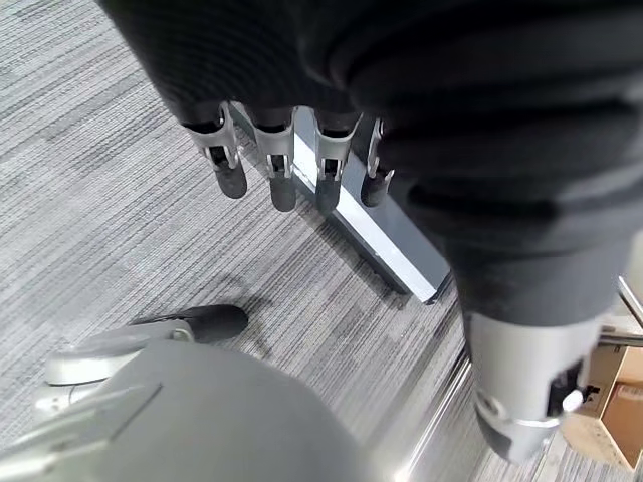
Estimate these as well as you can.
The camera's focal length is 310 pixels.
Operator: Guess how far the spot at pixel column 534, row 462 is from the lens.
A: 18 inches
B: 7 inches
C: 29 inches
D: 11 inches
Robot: C: 29 inches
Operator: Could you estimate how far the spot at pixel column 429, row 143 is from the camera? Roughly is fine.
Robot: 2 inches
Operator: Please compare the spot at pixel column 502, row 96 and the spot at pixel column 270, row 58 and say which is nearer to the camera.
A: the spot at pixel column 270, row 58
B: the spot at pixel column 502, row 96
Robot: B: the spot at pixel column 502, row 96
